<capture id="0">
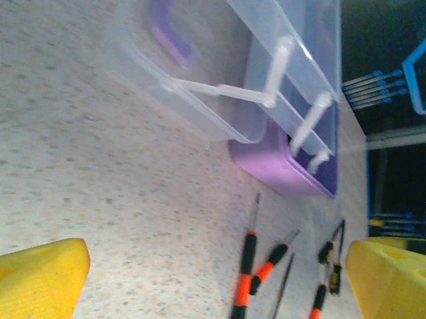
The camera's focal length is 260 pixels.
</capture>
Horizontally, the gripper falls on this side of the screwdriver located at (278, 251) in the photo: left
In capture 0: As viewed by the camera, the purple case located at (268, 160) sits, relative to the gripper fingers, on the right.
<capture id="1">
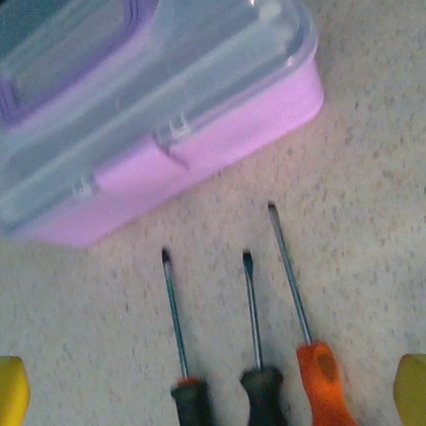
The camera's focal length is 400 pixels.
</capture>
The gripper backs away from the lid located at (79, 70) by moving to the right.
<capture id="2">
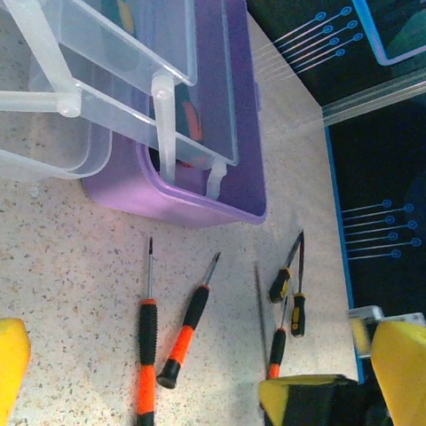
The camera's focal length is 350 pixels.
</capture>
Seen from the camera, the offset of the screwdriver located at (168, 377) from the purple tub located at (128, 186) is 1 inch right, 5 inches down and 2 inches forward.
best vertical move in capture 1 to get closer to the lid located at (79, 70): up
